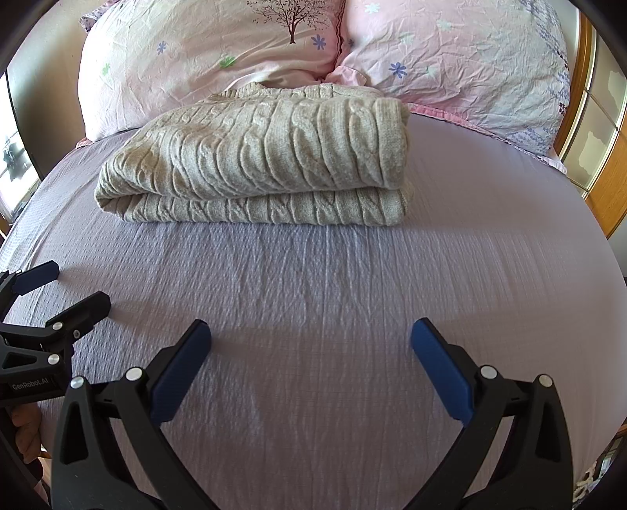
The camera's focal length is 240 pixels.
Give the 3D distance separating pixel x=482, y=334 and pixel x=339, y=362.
8.1 centimeters
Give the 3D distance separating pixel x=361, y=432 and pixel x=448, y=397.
3.9 centimeters
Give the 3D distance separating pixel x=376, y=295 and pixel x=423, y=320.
2.9 centimeters
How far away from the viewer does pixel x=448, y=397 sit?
6.5 centimeters
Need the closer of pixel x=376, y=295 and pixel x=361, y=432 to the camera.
pixel x=361, y=432
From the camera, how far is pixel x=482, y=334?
10.5 centimeters
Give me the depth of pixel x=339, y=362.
10.0 centimeters
